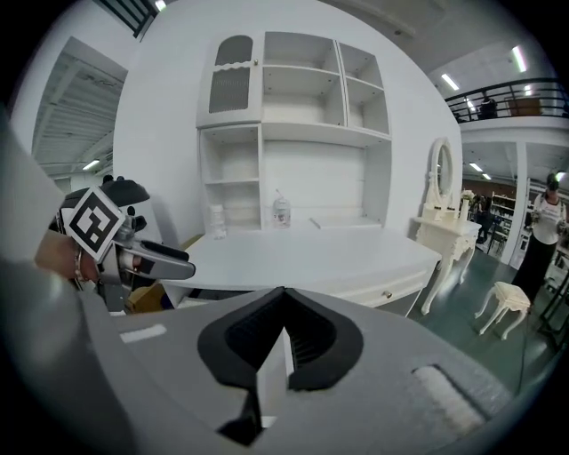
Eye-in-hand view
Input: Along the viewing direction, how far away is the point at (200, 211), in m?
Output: About 0.803 m
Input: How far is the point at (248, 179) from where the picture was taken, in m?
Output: About 0.557 m
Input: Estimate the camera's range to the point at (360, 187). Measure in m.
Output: About 0.847 m
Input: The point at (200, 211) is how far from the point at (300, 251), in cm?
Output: About 72.4 cm
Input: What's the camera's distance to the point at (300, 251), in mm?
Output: About 453 mm
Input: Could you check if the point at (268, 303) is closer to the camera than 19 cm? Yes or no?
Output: Yes
